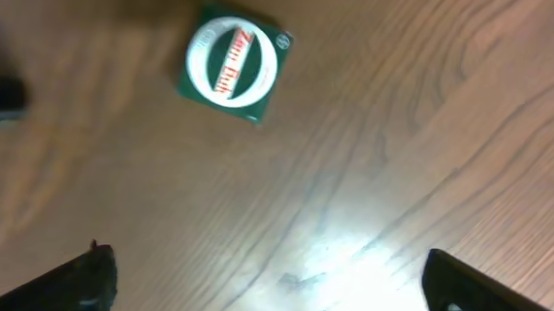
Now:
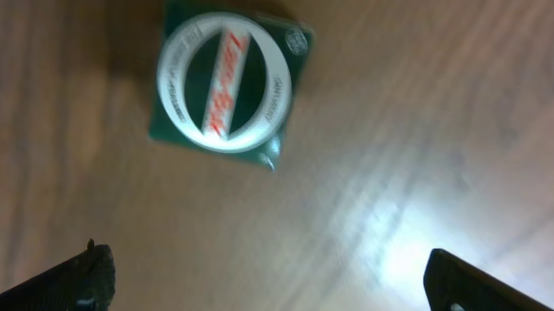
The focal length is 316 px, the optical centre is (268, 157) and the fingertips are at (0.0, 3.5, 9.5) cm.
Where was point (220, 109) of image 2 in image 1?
[228, 78]
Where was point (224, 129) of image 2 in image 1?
[229, 91]
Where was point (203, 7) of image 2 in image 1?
[227, 12]
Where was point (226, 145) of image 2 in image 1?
[228, 103]
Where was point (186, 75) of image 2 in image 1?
[209, 52]
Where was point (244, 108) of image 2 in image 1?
[245, 80]
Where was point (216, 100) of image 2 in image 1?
[226, 72]
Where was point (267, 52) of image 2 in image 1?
[263, 45]
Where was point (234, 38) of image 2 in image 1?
[244, 33]
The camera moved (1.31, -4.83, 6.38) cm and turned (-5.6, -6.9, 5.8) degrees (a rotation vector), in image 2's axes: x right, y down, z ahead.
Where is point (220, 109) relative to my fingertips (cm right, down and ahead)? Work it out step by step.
Same point in image 1: (228, 78)
Lens distortion: small
With the camera's turn undone = (228, 78) rotated by (5.6, 6.9, -5.8) degrees = (256, 48)
Parallax in y = 48 − 109 = -61 px
Pixels from centre = 48 − 157 = -109 px
Depth = (focal length × move down − pixels from centre × move ahead) ÷ parallax = (316 × (-4.83) − (-109) × 6.38) ÷ (-61) = (-1526.28 − (-695.42)) ÷ (-61) = -830.86 ÷ (-61) = 13.6 cm
Right of the camera = (x − centre x) × depth ÷ focal length = (220 − 268) × 13.6 ÷ 316 = -2.1 cm
Down from the camera = (y − centre y) × depth ÷ focal length = (109 − 157) × 13.6 ÷ 316 = -2.1 cm
From the fingertips = (right, down, depth) − fingertips = (-2.1, -2.1, 13.6) − (0.0, 3.5, 9.5) = (-2.1, -5.6, 4.1) cm
Between the fingers? no
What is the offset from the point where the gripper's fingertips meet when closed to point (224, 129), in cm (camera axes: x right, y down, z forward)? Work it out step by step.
Same point in image 1: (229, 91)
Lens distortion: small
With the camera's turn undone = (229, 91) rotated by (5.6, 6.9, -5.8) degrees = (259, 61)
Parallax in y = 61 − 129 = -68 px
Pixels from centre = 61 − 157 = -96 px
Depth = (focal length × move down − pixels from centre × move ahead) ÷ parallax = (316 × (-4.83) − (-96) × 6.38) ÷ (-68) = (-1526.28 − (-612.48)) ÷ (-68) = -913.8 ÷ (-68) = 13.4 cm
Right of the camera = (x − centre x) × depth ÷ focal length = (224 − 268) × 13.4 ÷ 316 = -1.9 cm
Down from the camera = (y − centre y) × depth ÷ focal length = (129 − 157) × 13.4 ÷ 316 = -1.2 cm
From the fingertips = (right, down, depth) − fingertips = (-1.9, -1.2, 13.4) − (0.0, 3.5, 9.5) = (-1.9, -4.7, 3.9) cm
Between the fingers? no
